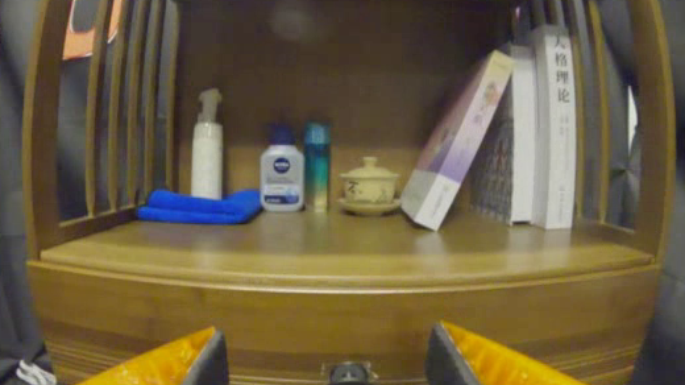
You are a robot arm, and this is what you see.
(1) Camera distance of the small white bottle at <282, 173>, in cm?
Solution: about 65.2 cm
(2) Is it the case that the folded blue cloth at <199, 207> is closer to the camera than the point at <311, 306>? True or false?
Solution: false
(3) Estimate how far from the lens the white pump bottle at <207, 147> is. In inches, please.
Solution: about 25.1 in
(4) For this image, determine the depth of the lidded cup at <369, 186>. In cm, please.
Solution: about 63.4 cm
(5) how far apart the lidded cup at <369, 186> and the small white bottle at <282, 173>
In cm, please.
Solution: about 13.6 cm
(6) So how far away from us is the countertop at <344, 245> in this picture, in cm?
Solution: about 41.3 cm
